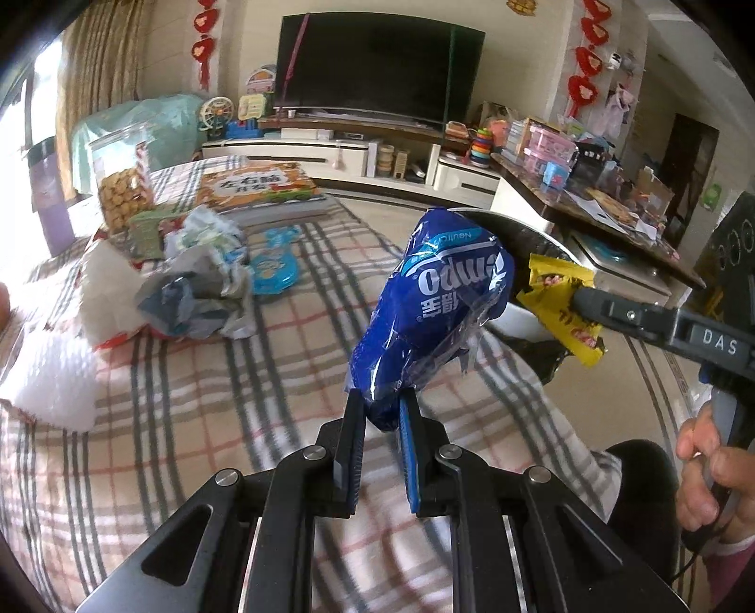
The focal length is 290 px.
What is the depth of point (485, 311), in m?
0.125
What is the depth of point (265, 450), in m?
0.135
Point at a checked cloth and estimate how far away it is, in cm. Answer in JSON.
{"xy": [182, 411], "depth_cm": 14.2}
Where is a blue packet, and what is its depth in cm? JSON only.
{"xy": [452, 279], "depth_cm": 11.8}
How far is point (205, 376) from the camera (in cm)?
16.1
